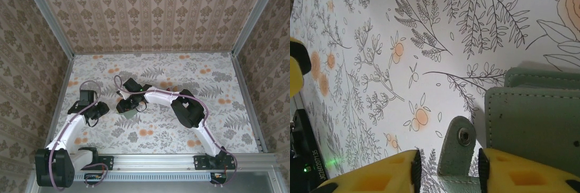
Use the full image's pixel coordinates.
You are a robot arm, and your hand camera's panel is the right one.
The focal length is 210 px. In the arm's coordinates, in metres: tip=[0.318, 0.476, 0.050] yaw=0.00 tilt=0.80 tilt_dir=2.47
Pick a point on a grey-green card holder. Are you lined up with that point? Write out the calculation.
Grey-green card holder: at (551, 127)
Spot straight below the gripper: (473, 147)
Offset right in the picture ≈ 0.040 m
Offset up in the picture ≈ 0.016 m
Picture right, in the arm's axes = (cos(yaw), sin(yaw)) = (cos(0.00), sin(0.00)) = (1.000, 0.000)
Picture up, in the arm's axes = (-sin(yaw), cos(yaw)) = (0.000, 1.000)
Move = offset right × picture right + offset up × picture up = 0.040 × (1.000, 0.000) + 0.016 × (0.000, 1.000) = (0.040, 0.016) m
New position = tip + move = (0.318, 0.476) + (0.040, 0.016) = (0.358, 0.492) m
Length of the move = √(0.040² + 0.016²) = 0.043 m
Lined up (within 0.02 m)? 0.043 ≥ 0.02, so no
